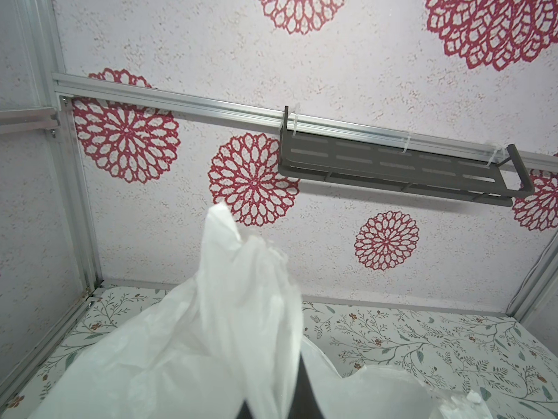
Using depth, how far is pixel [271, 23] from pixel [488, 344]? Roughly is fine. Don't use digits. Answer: Eighty-four centimetres.
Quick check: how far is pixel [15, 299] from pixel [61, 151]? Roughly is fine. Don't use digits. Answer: Twenty-seven centimetres.
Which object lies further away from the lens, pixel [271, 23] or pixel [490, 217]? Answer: Pixel [490, 217].
